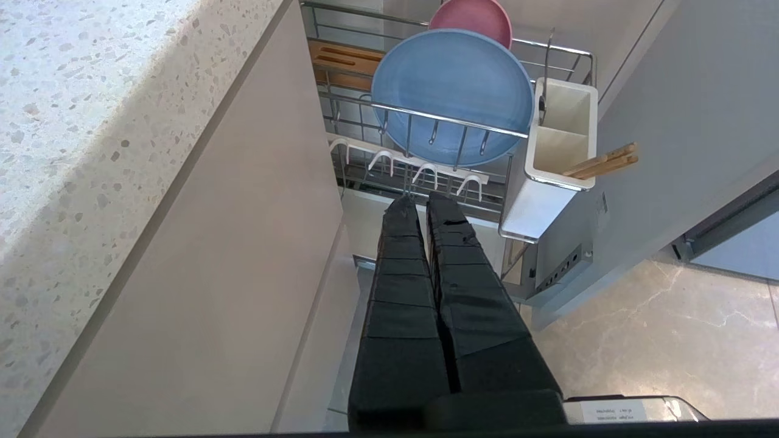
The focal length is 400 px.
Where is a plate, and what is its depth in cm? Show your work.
Position in the image: (453, 91)
Endpoints: (371, 81), (532, 112)
Span in the image = sqrt((532 - 371)^2 + (112 - 81)^2) = 164 px
True span: about 19.9 cm
Distance = focal length * true span / span in the image = 400 * 19.9 / 164 = 48.5 cm
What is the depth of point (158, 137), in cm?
15.6
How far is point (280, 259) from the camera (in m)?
0.357
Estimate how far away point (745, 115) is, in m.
0.348
